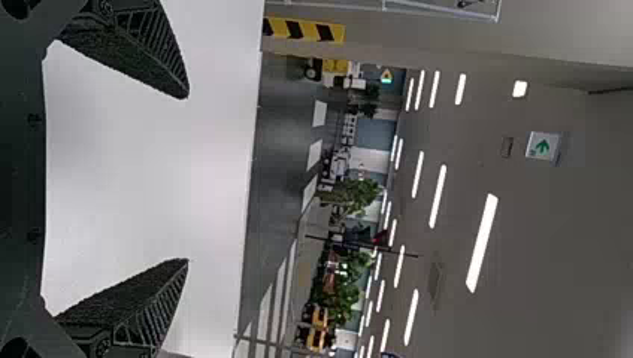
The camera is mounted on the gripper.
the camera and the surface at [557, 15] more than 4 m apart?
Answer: No
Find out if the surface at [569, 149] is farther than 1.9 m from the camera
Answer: Yes
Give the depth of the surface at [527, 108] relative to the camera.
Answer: 3.40 m
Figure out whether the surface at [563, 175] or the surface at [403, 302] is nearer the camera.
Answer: The surface at [563, 175]
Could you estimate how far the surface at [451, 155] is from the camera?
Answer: 5.96 m
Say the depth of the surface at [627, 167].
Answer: 2.05 m
